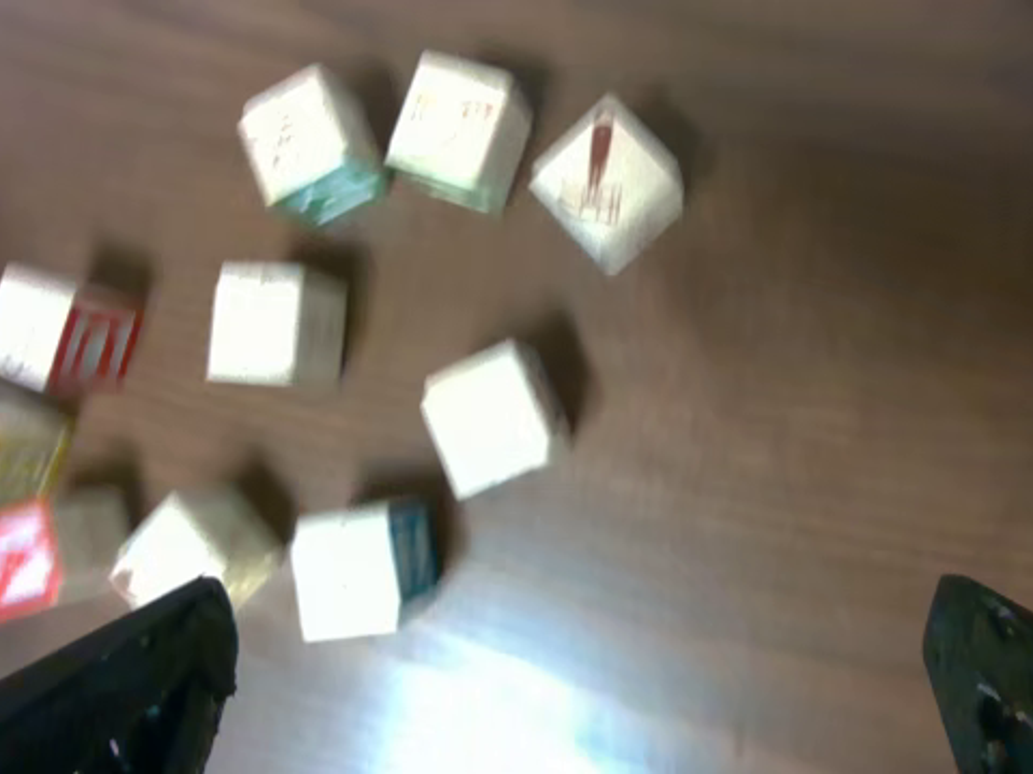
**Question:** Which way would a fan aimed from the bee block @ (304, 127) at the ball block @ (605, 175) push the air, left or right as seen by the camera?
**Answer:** Right.

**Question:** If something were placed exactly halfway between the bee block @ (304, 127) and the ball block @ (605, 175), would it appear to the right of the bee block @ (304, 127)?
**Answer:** Yes.

